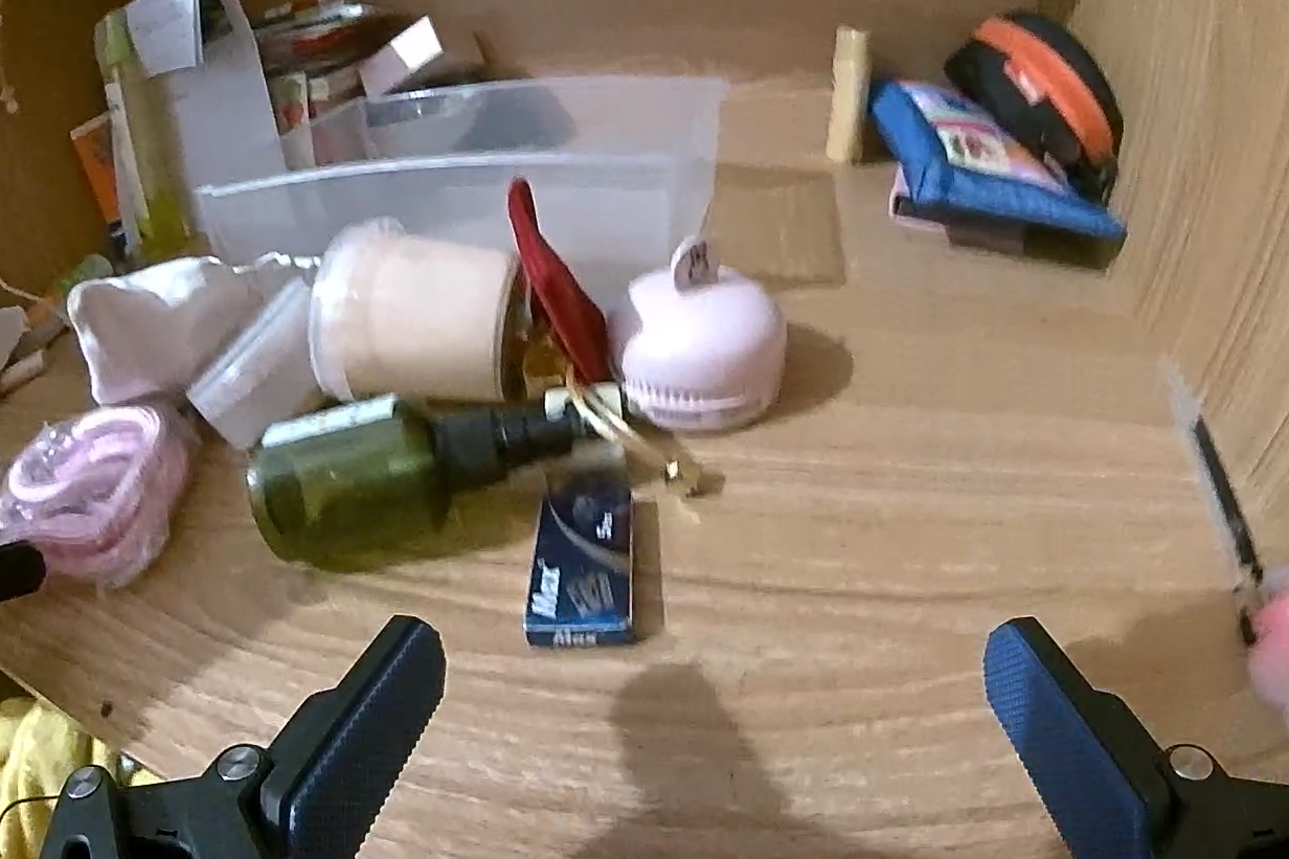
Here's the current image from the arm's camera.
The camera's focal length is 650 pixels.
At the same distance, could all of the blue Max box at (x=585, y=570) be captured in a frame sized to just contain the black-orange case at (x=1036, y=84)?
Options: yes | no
yes
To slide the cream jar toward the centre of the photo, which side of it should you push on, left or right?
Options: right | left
left
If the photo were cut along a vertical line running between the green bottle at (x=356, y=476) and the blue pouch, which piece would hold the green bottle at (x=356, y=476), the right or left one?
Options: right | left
left
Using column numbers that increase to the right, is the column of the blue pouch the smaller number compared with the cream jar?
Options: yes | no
no
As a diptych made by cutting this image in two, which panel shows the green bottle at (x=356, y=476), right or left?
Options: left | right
left
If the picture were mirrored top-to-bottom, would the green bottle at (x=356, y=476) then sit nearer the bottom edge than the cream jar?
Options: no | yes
no
